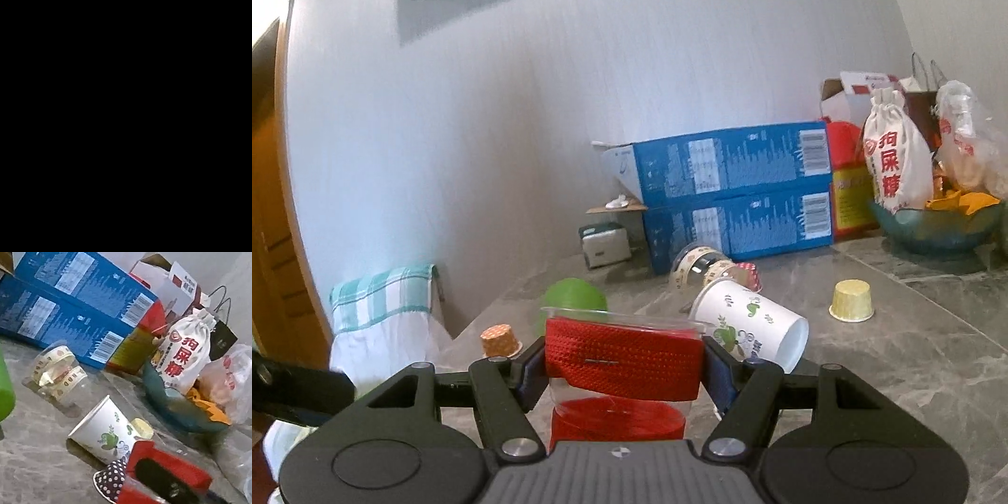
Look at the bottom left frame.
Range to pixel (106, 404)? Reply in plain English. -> Pixel (106, 404) is at a depth of 39.0 cm.
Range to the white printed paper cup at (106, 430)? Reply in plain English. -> The white printed paper cup at (106, 430) is at a depth of 38.0 cm.
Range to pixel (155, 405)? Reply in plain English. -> Pixel (155, 405) is at a depth of 73.5 cm.
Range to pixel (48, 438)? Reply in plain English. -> Pixel (48, 438) is at a depth of 38.1 cm.
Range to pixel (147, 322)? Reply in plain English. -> Pixel (147, 322) is at a depth of 80.0 cm.
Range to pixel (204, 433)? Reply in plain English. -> Pixel (204, 433) is at a depth of 74.9 cm.
